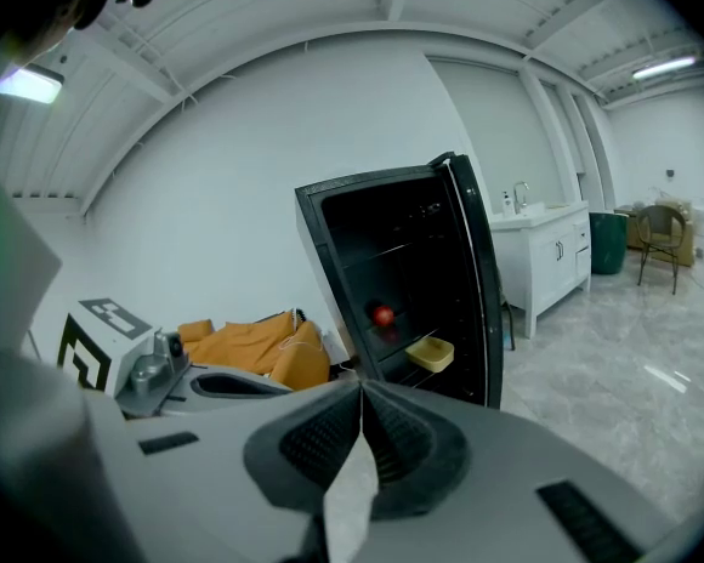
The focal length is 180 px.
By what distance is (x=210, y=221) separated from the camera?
1.125 metres

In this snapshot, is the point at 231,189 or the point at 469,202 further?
the point at 231,189

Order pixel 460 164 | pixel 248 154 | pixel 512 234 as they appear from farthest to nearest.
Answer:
pixel 248 154 → pixel 512 234 → pixel 460 164

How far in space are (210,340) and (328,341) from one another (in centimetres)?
90.2

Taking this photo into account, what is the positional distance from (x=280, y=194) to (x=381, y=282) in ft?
3.078

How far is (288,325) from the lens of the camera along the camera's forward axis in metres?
1.159

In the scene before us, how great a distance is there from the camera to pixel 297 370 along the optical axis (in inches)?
32.54

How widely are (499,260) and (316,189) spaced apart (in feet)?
4.322

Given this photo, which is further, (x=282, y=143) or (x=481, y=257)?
(x=282, y=143)

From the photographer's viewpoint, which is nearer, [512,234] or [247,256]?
[512,234]

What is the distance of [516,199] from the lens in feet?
3.863

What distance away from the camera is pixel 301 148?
1.068m

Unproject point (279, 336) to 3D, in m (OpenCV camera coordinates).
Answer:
(-0.466, 0.351, 1.105)

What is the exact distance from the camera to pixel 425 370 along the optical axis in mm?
557

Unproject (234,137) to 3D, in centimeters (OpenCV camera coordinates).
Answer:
(-85.4, -105.3, 101.8)

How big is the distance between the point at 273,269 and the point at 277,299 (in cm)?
21.0

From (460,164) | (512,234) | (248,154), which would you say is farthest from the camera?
(248,154)

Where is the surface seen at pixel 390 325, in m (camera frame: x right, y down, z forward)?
(0.148, 0.172, 0.687)

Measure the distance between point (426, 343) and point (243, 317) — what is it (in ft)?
4.203

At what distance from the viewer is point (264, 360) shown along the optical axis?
3.382 ft

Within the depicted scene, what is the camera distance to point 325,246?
1.064 ft

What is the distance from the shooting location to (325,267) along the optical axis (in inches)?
12.93

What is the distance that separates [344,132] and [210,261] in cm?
131.5
